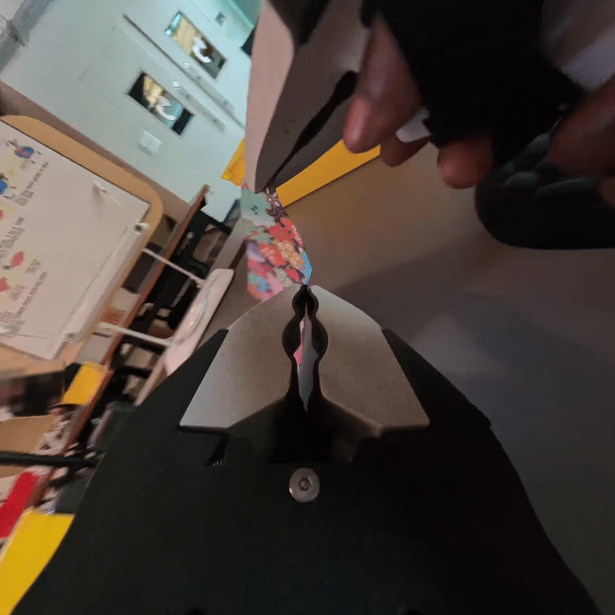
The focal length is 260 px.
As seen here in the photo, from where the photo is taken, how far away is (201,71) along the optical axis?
4042 mm

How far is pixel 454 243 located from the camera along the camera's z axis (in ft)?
0.53

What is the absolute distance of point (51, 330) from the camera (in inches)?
15.17

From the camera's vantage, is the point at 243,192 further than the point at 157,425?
Yes

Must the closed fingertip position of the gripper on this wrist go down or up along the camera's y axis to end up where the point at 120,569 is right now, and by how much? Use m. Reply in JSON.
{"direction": "down", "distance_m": 0.050}

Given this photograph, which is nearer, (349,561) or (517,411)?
(349,561)

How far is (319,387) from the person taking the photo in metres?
0.07

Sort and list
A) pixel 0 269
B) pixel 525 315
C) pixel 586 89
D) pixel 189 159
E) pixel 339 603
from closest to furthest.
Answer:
pixel 339 603 < pixel 586 89 < pixel 525 315 < pixel 0 269 < pixel 189 159

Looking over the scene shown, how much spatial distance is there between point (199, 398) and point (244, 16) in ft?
21.56

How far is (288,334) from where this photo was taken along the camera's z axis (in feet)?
0.31

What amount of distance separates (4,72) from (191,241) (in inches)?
144.74

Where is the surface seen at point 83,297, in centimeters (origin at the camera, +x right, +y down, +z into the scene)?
(-34.5, -1.6, 39.7)

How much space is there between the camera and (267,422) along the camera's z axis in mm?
67

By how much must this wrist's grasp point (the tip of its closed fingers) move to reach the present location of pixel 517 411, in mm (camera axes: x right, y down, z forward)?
(87, 53, -37)

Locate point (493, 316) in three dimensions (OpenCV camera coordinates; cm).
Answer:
(9.3, 0.5, 12.9)

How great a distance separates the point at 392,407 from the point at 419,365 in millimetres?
20

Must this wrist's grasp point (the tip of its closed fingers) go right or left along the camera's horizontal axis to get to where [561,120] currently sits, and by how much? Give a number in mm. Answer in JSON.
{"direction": "right", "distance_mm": 68}

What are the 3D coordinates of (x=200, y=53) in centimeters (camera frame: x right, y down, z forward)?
(-166.5, -393.9, 400.9)

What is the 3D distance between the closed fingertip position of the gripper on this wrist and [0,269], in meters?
0.49

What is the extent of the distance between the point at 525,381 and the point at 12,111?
540.3 centimetres

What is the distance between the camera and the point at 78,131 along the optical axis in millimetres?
3331

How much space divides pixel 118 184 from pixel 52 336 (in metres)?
0.26

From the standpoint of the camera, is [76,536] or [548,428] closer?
[76,536]

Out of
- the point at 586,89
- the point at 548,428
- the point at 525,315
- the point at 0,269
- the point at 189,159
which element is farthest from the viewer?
the point at 189,159

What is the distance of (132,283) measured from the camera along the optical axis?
2040mm

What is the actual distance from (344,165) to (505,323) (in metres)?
0.26

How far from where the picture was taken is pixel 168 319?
1939 mm
